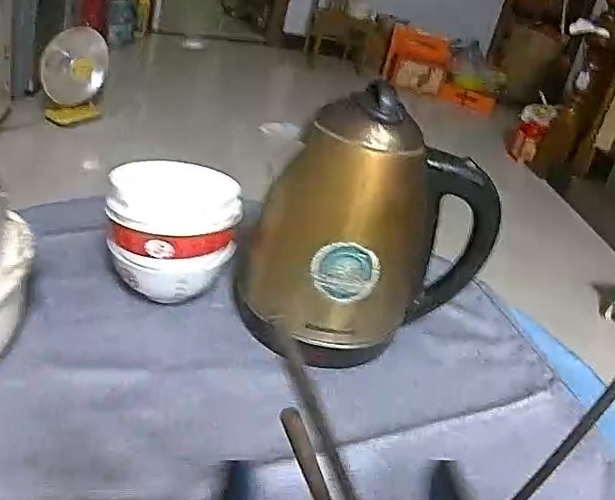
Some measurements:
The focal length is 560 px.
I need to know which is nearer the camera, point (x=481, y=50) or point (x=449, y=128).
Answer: I'd say point (x=449, y=128).
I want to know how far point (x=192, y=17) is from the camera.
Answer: It's 4.55 metres away.
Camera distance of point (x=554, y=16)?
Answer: I'd estimate 4.55 metres.
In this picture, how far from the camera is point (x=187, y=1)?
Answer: The camera is 4.51 metres from point (x=187, y=1).
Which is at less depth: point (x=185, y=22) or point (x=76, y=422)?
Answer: Point (x=76, y=422) is closer.
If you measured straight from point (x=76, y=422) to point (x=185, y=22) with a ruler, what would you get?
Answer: 4.74 metres
